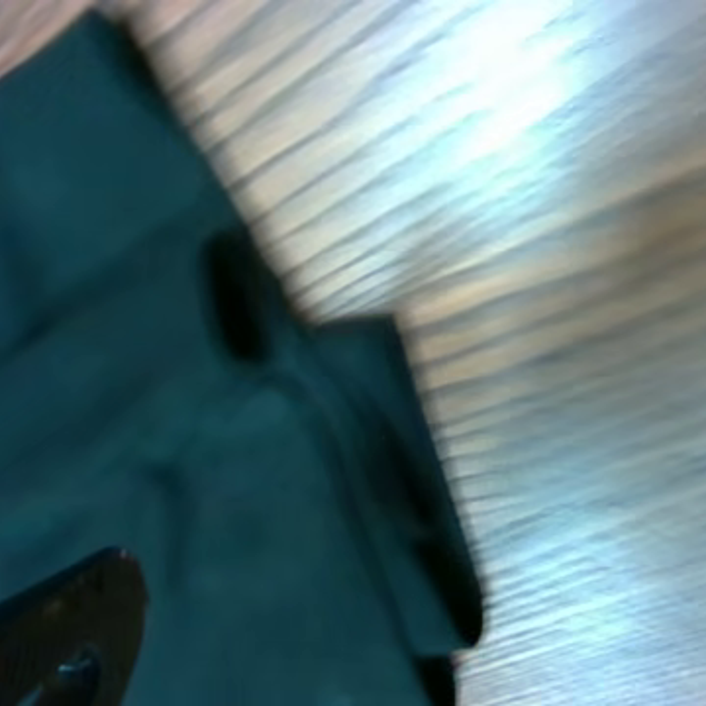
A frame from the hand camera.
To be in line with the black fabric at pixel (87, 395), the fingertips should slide 114 mm left.
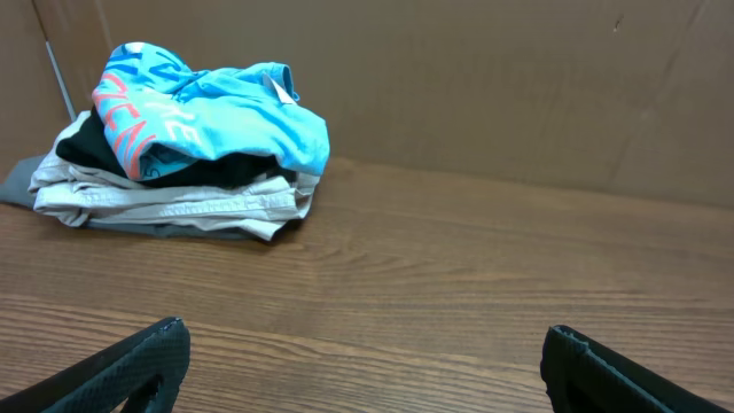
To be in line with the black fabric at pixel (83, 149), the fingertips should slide 260 mm left.
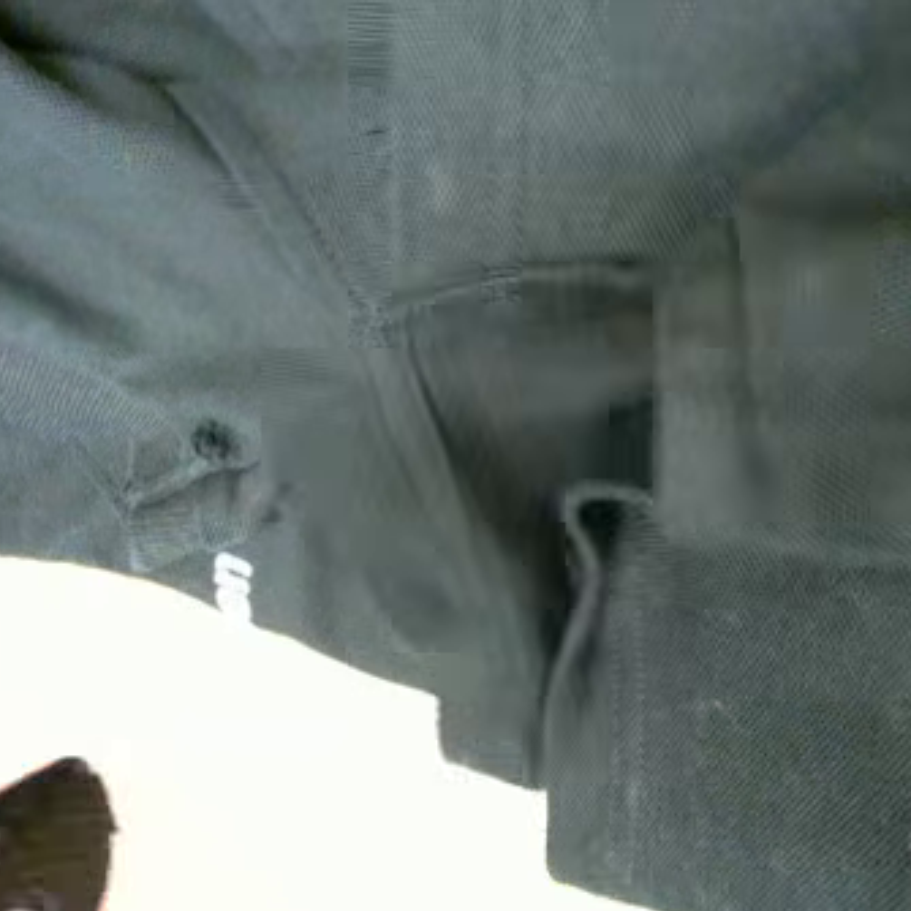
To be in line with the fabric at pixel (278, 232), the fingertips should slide 39 mm left.
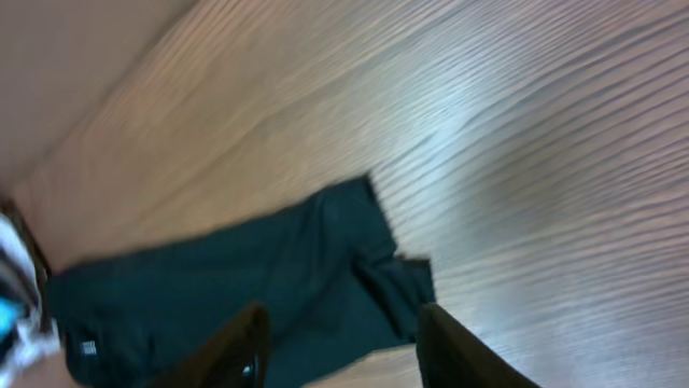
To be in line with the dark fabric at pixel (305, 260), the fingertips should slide 43 mm left.
